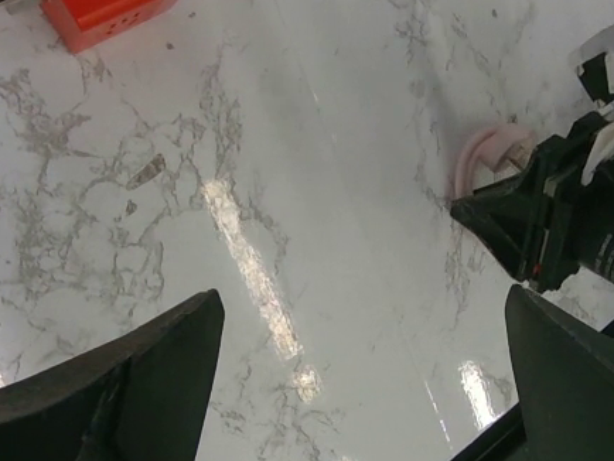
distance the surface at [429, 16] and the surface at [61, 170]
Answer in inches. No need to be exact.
approximately 10 in
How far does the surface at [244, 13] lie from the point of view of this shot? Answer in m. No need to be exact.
approximately 0.33 m
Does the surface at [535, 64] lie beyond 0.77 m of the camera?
no
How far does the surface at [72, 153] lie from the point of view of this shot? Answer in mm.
approximately 303 mm
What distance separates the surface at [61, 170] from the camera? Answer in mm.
approximately 301 mm
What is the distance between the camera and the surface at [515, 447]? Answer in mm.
approximately 468 mm
